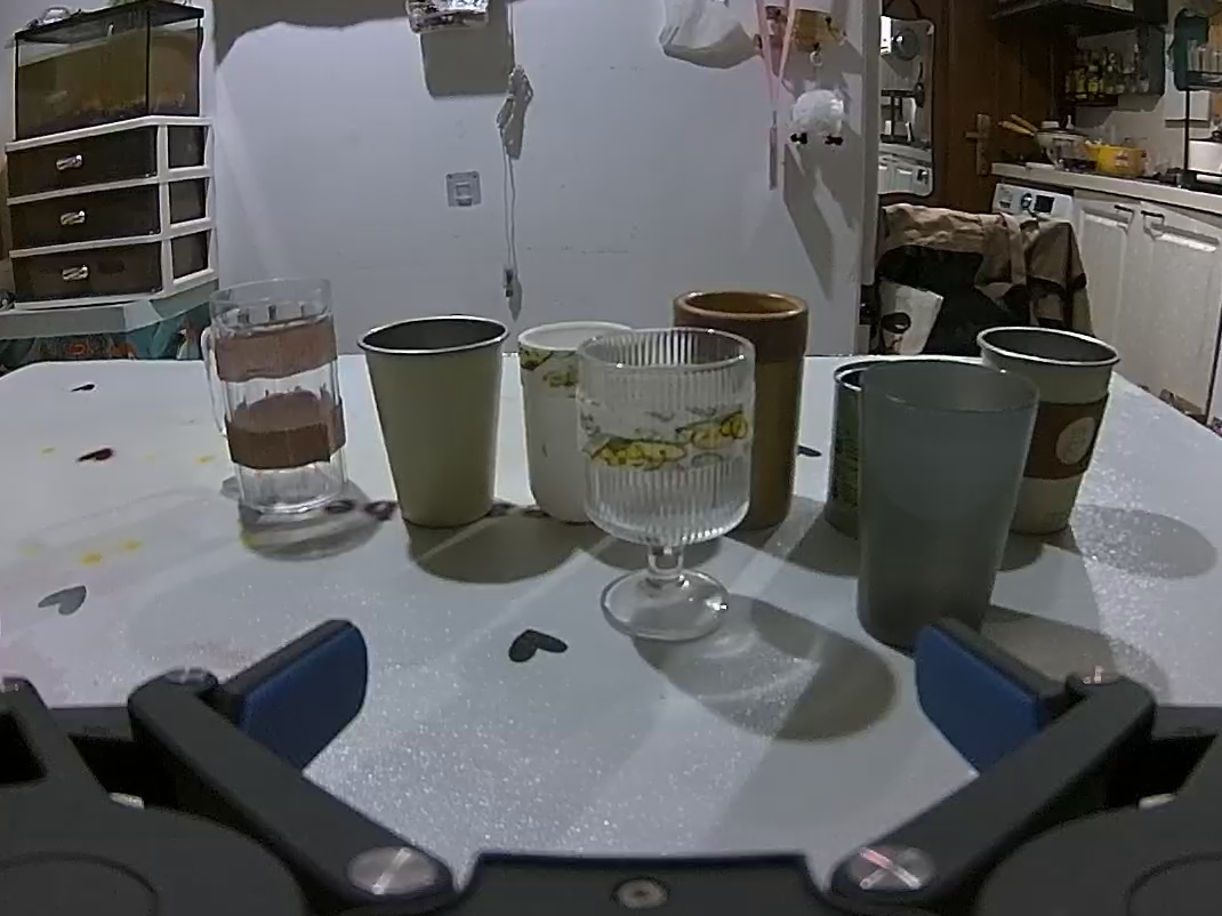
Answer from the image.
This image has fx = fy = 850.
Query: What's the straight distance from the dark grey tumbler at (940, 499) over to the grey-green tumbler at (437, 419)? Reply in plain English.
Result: Roughly 24.8cm in a straight line.
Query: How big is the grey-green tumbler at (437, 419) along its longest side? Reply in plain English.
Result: It's 12.1cm long.
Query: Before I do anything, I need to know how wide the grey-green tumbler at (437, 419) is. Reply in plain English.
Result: I'd say 6.3cm.
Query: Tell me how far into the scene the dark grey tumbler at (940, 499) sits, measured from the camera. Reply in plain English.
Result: Approximately 30.7cm.
